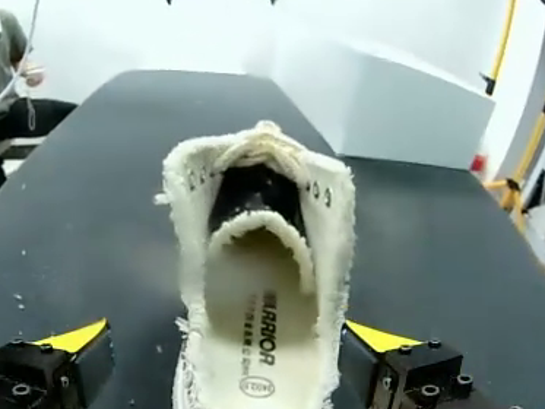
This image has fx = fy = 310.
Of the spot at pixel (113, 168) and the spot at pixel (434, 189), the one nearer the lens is the spot at pixel (113, 168).
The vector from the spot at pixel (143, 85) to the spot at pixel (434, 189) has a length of 54.4 cm.
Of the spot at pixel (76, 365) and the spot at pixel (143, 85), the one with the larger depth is the spot at pixel (143, 85).
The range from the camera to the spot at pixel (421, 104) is 37.9 cm.
